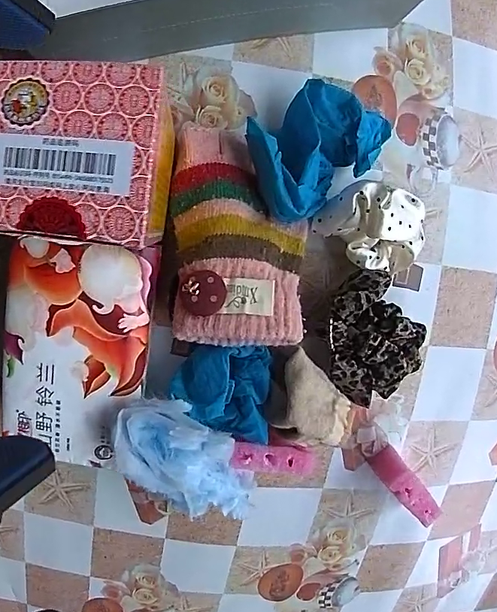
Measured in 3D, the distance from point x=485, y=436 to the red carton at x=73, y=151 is 413 mm.
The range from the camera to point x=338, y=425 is 309 mm.
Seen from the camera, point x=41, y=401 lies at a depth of 269 mm.
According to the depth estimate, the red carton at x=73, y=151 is 168 mm from the camera.
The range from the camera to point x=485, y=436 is 386 mm.
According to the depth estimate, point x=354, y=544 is 390 mm from the camera.
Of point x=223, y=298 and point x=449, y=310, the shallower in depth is point x=223, y=298.
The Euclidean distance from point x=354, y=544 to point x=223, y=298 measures 288 mm.
